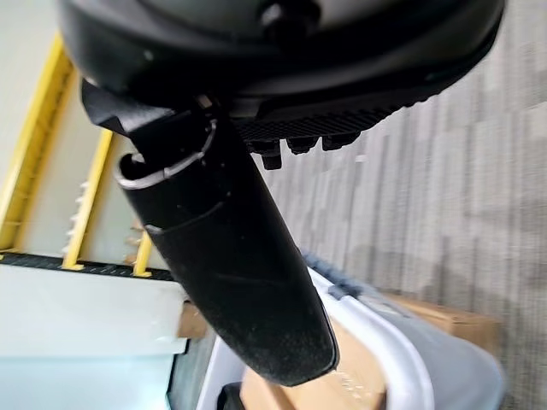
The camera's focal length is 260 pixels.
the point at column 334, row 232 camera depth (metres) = 1.04
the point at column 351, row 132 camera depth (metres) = 0.09
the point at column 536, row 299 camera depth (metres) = 0.48
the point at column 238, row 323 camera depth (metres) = 0.07
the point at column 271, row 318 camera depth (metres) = 0.07
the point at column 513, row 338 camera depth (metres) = 0.49
